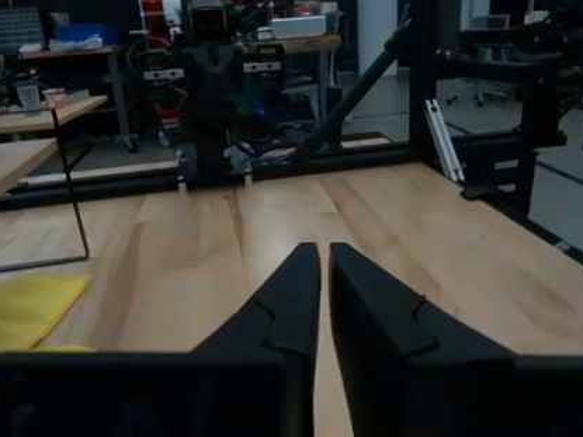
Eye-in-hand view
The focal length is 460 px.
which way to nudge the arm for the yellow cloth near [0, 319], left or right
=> Left, I think.
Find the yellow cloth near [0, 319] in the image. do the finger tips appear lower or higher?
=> In the image, the finger tips appear higher than the yellow cloth near [0, 319].
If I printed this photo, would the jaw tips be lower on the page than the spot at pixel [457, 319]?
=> No.
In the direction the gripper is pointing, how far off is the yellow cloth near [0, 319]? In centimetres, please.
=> Around 25.6 cm forward.
